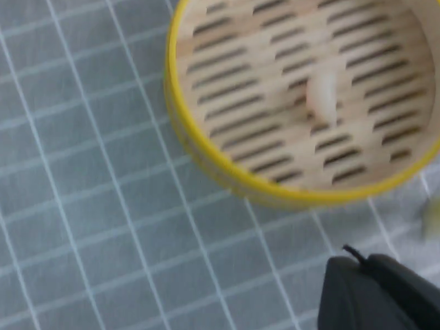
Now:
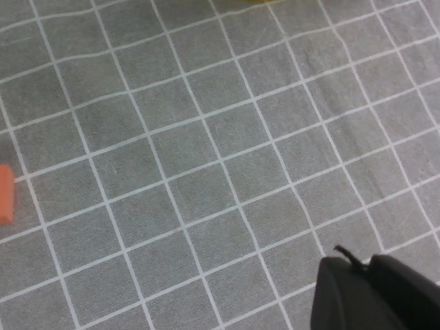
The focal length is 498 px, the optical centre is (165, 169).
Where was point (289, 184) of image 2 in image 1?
out of view
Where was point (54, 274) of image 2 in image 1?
out of view
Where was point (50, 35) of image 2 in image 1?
[86, 254]
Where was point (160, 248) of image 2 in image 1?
out of view
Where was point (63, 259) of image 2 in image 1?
out of view
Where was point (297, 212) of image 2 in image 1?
out of view
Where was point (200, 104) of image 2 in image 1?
[240, 324]
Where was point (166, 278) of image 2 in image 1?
out of view
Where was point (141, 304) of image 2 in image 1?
out of view
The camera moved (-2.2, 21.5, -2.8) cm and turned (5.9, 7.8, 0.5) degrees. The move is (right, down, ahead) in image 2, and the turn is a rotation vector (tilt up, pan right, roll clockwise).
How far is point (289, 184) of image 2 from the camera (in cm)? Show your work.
Match in image 1: out of view, so can't triangulate
Depth ≈ 40.5 cm
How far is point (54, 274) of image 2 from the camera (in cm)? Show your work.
Match in image 1: out of view, so can't triangulate
Depth ≈ 35.4 cm
